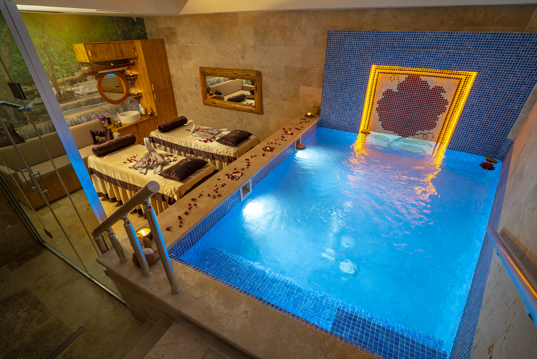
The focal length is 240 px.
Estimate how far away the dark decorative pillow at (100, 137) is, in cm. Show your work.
Edges: (92, 138), (112, 132)
Real size ≈ 40.8 cm
Apparent size = √((112 - 92)² + (138 - 132)²) = 21 px
Distance from the camera = focal length × real size / apparent size = 240 × 40.8 / 21 = 466.3 cm
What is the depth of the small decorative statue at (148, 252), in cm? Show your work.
Edges: (140, 236), (140, 266)
Real size ≈ 21.2 cm
Apparent size = 266 - 236 = 30 px
Distance from the camera = focal length × real size / apparent size = 240 × 21.2 / 30 = 169.6 cm
